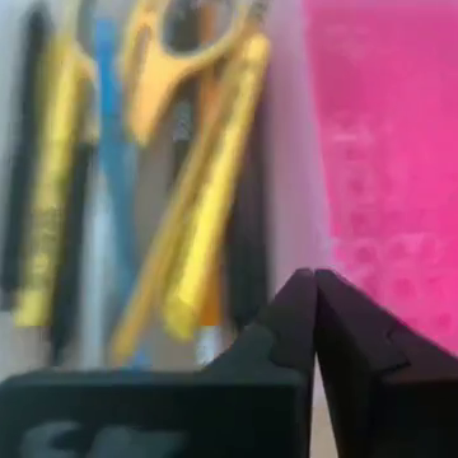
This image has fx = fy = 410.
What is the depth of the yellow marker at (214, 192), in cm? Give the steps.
True size ≈ 14.0 cm
Endpoints: (176, 336), (257, 35)
Size in pixels = √((257 - 176)² + (336 - 35)²) = 312 px
Distance from the camera = focal length · true size / size in pixels = 410 · 14.0 / 312 = 18.4 cm
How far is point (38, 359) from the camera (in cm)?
16.1
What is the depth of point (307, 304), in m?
0.084
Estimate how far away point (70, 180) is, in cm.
17.3
